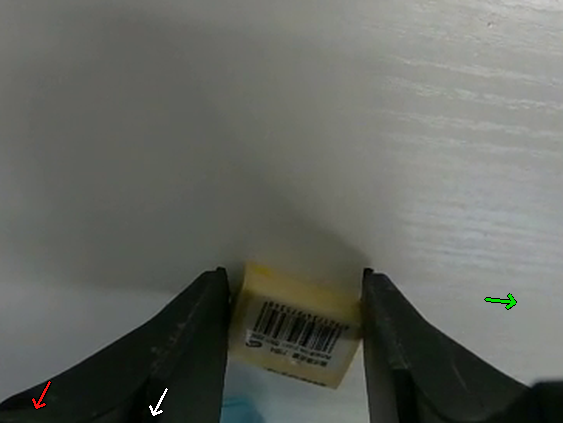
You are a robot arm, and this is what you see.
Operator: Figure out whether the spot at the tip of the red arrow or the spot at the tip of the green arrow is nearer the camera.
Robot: The spot at the tip of the red arrow is in front.
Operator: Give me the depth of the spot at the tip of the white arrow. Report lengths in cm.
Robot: It's about 8.1 centimetres away.
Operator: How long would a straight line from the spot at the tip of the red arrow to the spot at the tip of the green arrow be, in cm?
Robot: The distance is about 12.1 centimetres.
